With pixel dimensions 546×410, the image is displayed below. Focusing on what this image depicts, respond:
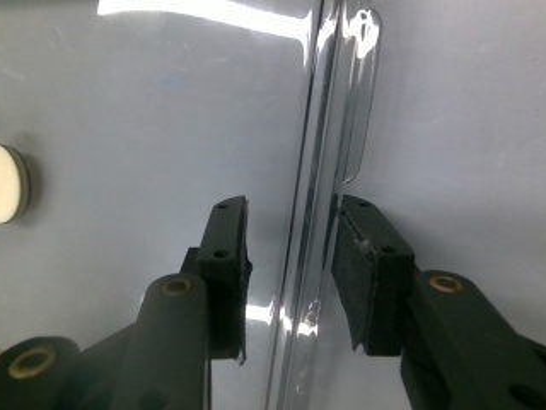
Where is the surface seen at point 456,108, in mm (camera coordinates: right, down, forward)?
(48, -25, 99)

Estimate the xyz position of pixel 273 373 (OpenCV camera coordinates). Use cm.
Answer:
(0.0, 4.8, 10.6)

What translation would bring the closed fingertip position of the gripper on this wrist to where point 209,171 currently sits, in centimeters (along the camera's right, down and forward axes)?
(-2.7, -2.0, 1.5)

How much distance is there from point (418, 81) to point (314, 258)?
0.183 ft

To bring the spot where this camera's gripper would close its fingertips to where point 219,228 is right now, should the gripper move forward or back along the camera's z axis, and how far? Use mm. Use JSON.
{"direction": "back", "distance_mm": 29}

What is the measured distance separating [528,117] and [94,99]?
146mm

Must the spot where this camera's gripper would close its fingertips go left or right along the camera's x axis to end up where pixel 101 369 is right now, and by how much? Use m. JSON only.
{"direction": "left", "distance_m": 0.032}

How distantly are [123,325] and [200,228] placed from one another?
0.058m

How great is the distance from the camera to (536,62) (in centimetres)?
9.2

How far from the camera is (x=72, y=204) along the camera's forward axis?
153 millimetres

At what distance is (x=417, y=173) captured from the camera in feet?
0.339

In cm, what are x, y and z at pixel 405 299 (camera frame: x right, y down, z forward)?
(2.6, 1.8, 7.3)

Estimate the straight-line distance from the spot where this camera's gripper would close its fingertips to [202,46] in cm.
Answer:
7.0

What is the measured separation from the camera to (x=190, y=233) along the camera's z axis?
12.0cm

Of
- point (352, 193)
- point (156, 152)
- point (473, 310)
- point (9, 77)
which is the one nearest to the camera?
point (473, 310)

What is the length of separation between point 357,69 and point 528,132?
0.148 feet

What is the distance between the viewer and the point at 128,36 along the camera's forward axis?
0.450ft

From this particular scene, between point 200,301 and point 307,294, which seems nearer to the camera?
point 200,301

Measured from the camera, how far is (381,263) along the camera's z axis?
71mm

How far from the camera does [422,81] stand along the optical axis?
4.00 inches

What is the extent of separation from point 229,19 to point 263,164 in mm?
50

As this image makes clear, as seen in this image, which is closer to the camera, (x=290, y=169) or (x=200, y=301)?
(x=200, y=301)

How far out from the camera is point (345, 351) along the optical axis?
113 millimetres

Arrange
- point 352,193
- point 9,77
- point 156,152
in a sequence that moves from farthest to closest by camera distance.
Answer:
point 9,77
point 156,152
point 352,193

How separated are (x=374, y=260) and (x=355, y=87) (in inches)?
1.74

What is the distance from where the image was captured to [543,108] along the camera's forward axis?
3.63 inches

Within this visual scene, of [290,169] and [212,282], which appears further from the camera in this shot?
[290,169]
